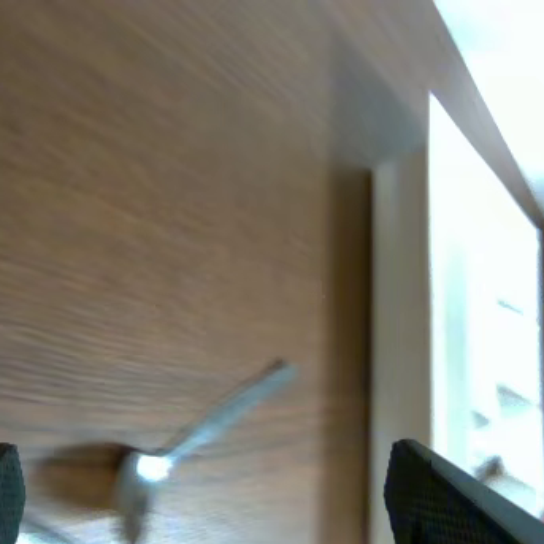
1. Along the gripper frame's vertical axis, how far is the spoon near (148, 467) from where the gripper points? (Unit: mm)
The gripper should go 70 millimetres down.
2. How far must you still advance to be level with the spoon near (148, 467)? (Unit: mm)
69 millimetres more.
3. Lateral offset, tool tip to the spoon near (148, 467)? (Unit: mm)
Probably 21 millimetres to the left.
